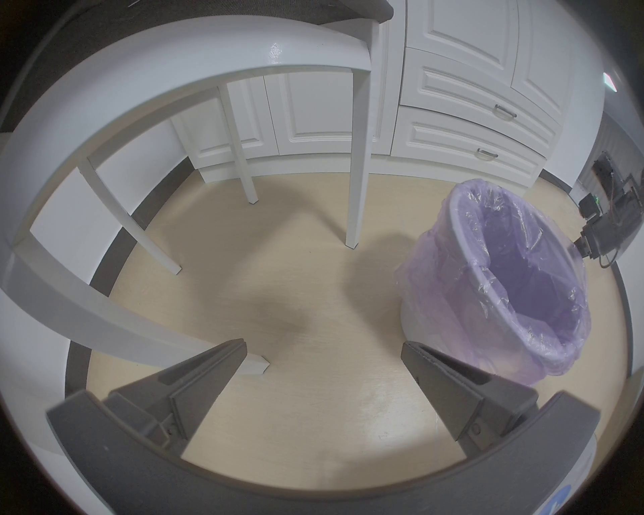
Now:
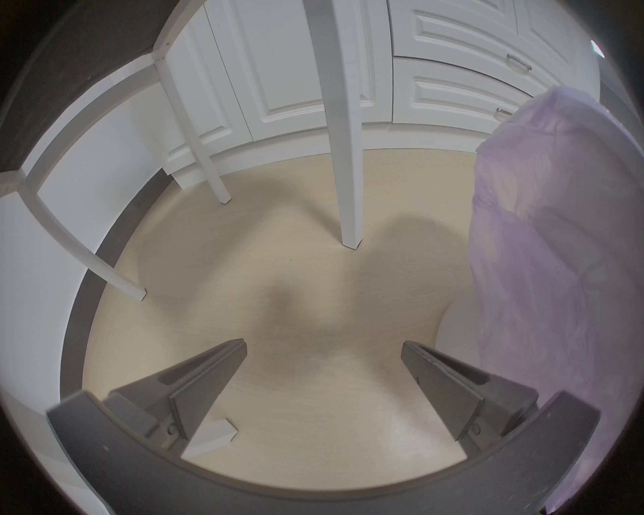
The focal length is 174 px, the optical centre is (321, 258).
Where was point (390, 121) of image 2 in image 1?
[389, 154]
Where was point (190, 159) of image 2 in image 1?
[221, 159]
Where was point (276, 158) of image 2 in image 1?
[295, 170]
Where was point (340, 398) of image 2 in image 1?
[340, 336]
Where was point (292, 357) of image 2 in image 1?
[311, 311]
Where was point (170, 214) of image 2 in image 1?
[198, 204]
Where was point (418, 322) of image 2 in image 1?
[389, 295]
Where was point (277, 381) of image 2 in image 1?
[300, 326]
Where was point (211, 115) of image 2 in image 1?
[247, 128]
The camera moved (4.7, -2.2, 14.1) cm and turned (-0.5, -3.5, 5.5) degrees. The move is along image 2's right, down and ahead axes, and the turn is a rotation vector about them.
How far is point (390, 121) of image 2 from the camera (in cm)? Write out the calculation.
Match in image 1: (389, 154)
Lens distortion: too large to triangulate
Depth ≈ 37.8 cm
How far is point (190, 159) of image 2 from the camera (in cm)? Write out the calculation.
Match in image 1: (221, 159)
Lens distortion: too large to triangulate
Depth ≈ 45.7 cm
